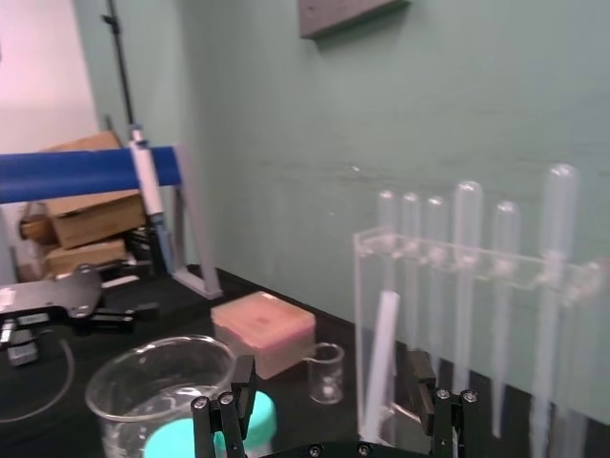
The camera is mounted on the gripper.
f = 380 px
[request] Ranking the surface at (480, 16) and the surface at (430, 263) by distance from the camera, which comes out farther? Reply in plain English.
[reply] The surface at (480, 16), by depth.
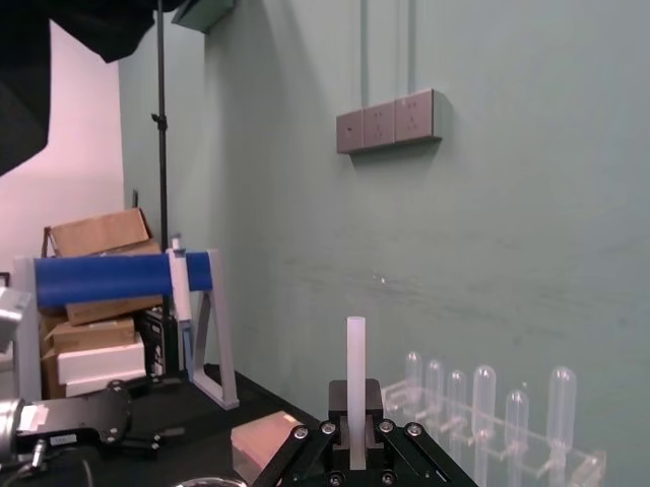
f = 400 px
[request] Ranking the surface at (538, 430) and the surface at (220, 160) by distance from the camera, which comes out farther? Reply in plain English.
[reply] The surface at (220, 160), by depth.
